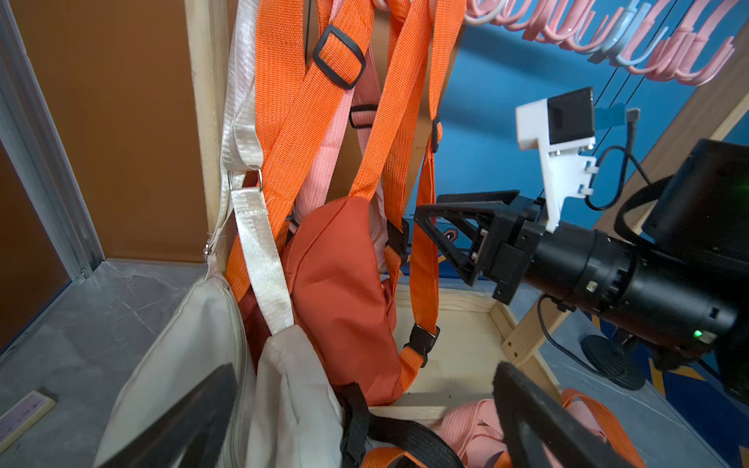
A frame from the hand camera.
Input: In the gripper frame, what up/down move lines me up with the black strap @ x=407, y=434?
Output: down: 8.4 inches
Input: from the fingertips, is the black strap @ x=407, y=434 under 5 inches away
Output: no
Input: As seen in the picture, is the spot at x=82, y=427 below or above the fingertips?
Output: below
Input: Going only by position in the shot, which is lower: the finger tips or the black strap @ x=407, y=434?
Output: the black strap @ x=407, y=434
